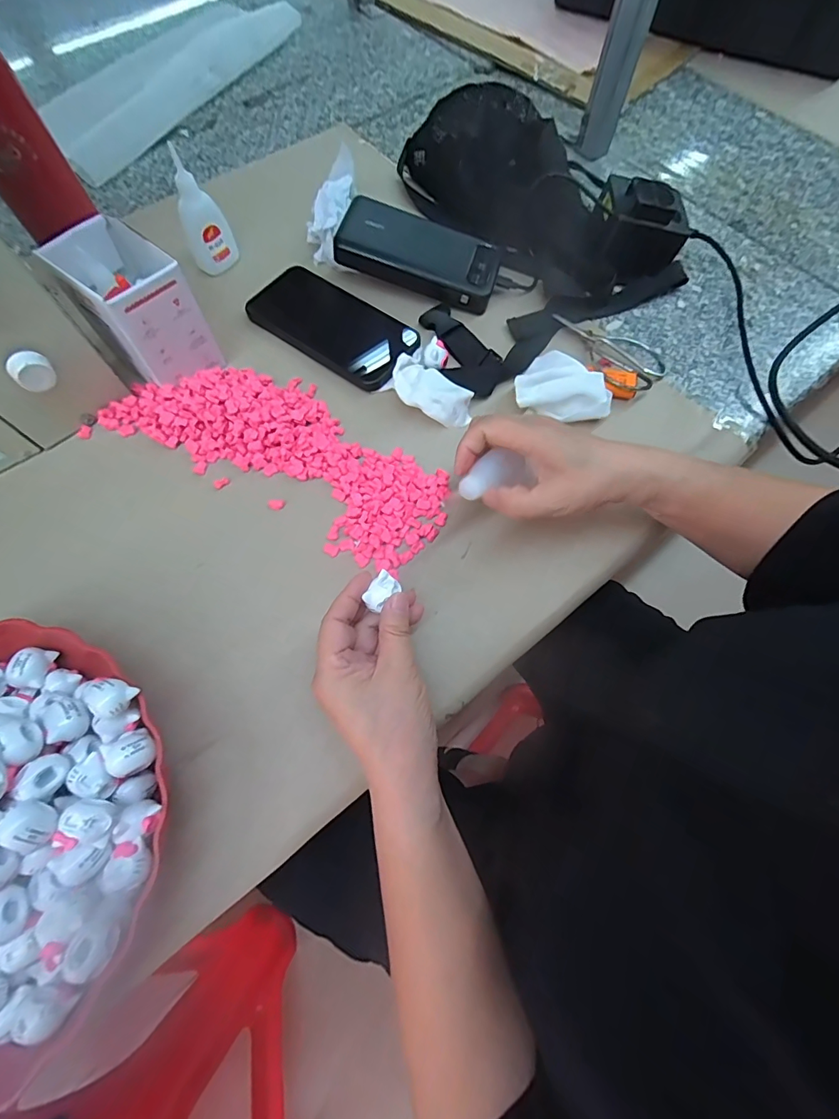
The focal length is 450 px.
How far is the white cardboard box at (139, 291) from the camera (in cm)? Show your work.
Edges: (75, 226), (192, 375)
Real span ≈ 15.5 cm
Apparent span = sqrt((192 - 75)^2 + (375 - 226)^2) = 189 px
Distance from the camera = focal length * real span / apparent span = 450 * 15.5 / 189 = 36.9 cm
